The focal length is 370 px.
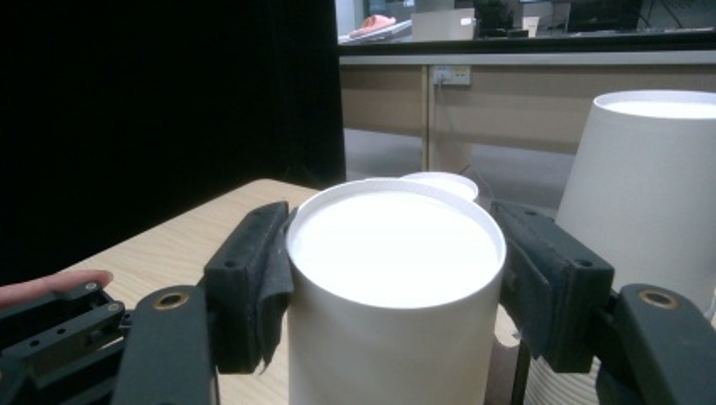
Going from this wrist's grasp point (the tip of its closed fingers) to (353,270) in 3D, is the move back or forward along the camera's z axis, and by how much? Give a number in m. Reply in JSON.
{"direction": "back", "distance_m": 0.032}

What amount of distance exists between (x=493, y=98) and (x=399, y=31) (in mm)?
605

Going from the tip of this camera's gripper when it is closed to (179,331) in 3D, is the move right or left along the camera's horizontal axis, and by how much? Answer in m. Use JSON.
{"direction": "left", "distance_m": 0.037}

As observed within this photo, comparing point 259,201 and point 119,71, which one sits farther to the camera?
point 119,71

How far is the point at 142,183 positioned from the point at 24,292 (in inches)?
45.59

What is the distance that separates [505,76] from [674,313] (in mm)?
1542

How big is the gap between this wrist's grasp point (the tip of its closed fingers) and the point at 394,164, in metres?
2.202

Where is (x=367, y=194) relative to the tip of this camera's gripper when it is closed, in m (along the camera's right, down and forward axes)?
(-0.006, -0.009, 0.001)

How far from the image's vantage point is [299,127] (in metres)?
1.486

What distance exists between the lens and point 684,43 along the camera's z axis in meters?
0.785

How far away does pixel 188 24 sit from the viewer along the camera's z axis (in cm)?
126.7

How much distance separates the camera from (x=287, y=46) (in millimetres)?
1331

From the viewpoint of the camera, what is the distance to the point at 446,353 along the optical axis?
7.6cm

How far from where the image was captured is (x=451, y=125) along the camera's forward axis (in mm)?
1646

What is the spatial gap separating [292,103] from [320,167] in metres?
0.288

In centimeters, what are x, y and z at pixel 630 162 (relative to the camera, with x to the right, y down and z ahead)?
(10.7, -1.6, 14.3)

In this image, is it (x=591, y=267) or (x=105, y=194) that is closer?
(x=591, y=267)

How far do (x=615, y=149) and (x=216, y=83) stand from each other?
4.733 ft

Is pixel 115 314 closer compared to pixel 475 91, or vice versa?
pixel 115 314

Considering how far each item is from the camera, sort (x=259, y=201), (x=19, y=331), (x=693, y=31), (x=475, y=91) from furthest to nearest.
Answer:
(x=475, y=91), (x=693, y=31), (x=259, y=201), (x=19, y=331)

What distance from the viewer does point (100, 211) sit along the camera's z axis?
1.129 m

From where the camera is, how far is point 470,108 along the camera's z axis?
5.124 feet

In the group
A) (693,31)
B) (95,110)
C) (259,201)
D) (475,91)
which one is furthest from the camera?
(475,91)

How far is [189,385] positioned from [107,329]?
0.609 feet

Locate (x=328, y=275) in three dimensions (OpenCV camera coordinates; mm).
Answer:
(-6, 16, 78)

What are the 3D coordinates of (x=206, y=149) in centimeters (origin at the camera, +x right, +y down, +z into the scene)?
(-56.7, -20.1, 137.8)

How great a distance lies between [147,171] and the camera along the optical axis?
1223 millimetres
